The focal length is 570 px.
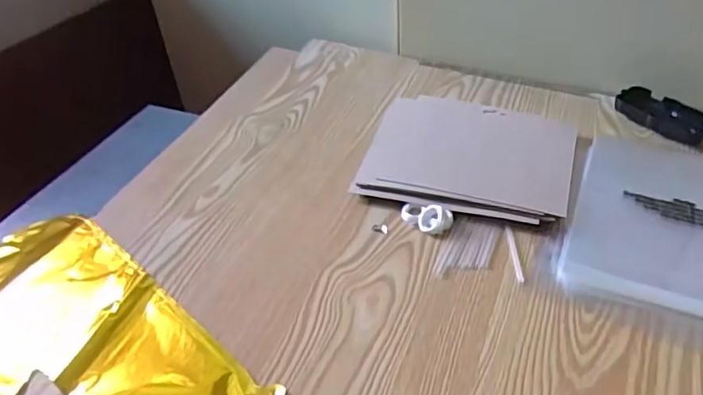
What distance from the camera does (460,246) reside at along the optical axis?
537mm

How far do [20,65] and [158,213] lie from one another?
71.5 centimetres

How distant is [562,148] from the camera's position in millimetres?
621

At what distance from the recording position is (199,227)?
584mm

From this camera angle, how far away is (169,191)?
623 mm

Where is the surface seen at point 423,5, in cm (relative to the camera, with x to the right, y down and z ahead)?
(9.6, -25.5, 74.8)

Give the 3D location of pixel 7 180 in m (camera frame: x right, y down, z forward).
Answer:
(-0.658, -0.033, 1.170)

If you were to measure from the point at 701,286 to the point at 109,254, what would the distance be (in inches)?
21.08

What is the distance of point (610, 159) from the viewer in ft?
1.99

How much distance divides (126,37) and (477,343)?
1.09m

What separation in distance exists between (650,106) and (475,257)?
0.34 m

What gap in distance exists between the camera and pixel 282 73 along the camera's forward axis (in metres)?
0.80

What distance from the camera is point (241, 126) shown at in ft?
2.33

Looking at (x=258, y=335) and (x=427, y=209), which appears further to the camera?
(x=427, y=209)

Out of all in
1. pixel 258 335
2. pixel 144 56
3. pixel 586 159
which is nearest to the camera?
pixel 258 335

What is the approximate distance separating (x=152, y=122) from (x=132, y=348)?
0.38 metres

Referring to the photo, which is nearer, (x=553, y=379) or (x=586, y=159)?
(x=553, y=379)

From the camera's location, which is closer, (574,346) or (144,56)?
(574,346)

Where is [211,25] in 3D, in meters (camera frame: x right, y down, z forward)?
(-0.275, -0.342, 1.159)

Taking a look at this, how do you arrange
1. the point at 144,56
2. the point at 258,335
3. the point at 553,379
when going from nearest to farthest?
the point at 553,379 → the point at 258,335 → the point at 144,56

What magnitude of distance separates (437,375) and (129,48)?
1.10 metres

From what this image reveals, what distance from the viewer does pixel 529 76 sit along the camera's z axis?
753 millimetres

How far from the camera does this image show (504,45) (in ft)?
2.46
